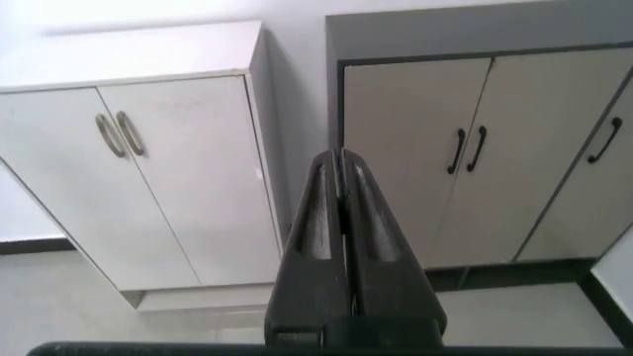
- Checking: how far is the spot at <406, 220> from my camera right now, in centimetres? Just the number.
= 99.9
